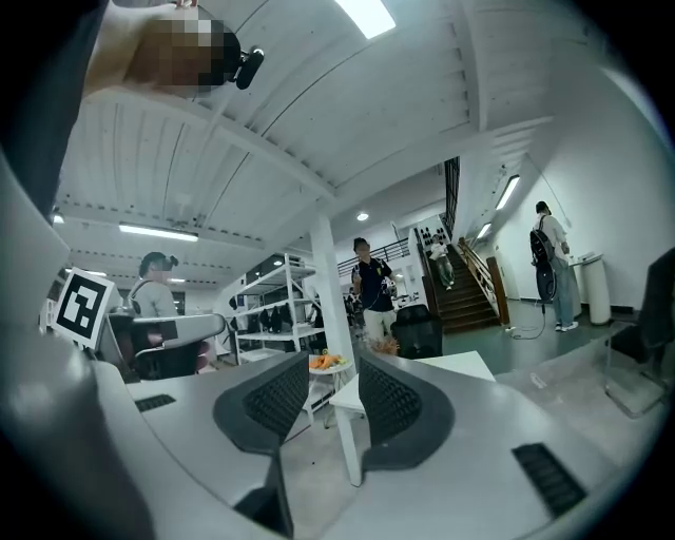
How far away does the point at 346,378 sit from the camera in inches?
66.07

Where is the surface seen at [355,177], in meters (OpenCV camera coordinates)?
(0.263, -1.218, 1.840)

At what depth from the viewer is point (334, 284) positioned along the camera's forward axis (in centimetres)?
200.0

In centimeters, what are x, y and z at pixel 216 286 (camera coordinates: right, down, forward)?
(-403.1, 44.5, 468.4)

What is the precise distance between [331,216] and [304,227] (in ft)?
1.495

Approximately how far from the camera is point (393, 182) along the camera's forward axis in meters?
1.661

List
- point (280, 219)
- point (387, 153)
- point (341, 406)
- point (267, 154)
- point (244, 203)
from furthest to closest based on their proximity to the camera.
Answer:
point (280, 219)
point (244, 203)
point (387, 153)
point (267, 154)
point (341, 406)

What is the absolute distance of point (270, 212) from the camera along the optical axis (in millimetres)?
2226

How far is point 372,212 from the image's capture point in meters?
6.532

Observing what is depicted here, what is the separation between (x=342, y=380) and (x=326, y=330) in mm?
630

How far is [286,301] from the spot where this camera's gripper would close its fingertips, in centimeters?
170.4

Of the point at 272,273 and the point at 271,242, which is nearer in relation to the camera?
the point at 272,273

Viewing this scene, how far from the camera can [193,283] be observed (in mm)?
4077

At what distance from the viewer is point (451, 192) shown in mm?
3250

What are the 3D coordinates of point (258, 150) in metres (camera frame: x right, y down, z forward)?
(-0.658, -1.062, 1.094)

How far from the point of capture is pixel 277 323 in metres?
1.742

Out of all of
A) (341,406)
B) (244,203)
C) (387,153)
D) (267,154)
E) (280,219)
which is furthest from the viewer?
(280,219)

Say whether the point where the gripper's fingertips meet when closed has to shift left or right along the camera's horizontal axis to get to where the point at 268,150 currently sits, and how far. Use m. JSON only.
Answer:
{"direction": "left", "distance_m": 0.589}

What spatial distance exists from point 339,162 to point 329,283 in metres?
1.421

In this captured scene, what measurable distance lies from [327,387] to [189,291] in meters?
5.016

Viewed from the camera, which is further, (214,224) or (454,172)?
(454,172)

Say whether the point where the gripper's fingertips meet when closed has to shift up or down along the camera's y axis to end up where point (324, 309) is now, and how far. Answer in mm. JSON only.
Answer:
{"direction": "down", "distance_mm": 397}

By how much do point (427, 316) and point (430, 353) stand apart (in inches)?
13.55

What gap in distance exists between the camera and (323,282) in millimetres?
1983

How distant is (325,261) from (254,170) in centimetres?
134.2

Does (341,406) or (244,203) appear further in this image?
(244,203)

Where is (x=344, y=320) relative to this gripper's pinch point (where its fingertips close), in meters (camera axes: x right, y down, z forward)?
(0.120, 0.534, 1.838)
